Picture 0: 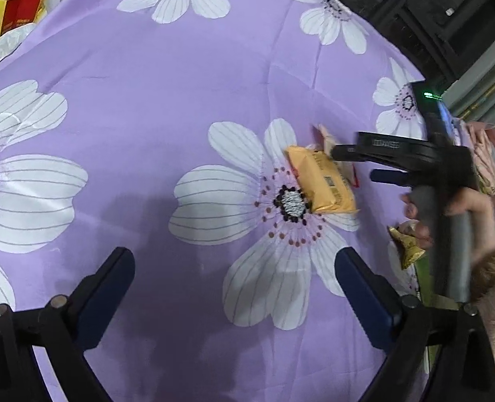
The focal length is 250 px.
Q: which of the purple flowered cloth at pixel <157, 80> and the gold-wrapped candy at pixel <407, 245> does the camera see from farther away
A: the gold-wrapped candy
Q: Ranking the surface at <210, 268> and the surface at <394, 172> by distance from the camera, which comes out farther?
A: the surface at <394, 172>
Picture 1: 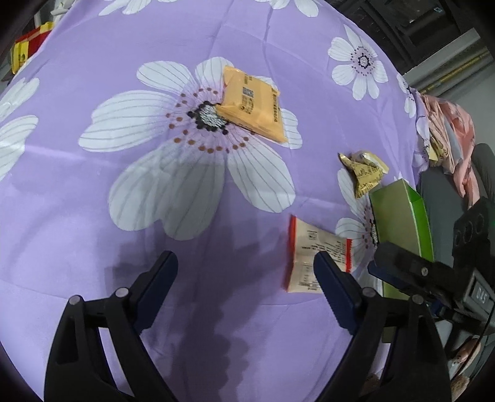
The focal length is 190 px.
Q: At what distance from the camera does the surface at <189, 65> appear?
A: roughly 7.5 inches
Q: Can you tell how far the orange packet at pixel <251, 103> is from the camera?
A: roughly 6.8 inches
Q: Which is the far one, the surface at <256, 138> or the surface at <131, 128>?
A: the surface at <256, 138>
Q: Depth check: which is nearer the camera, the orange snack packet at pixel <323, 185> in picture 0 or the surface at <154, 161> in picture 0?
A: the surface at <154, 161> in picture 0
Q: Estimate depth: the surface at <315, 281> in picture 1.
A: roughly 6.4 inches
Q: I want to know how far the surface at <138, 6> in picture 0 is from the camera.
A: roughly 11.3 inches
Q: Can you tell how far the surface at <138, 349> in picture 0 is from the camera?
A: roughly 4.6 inches
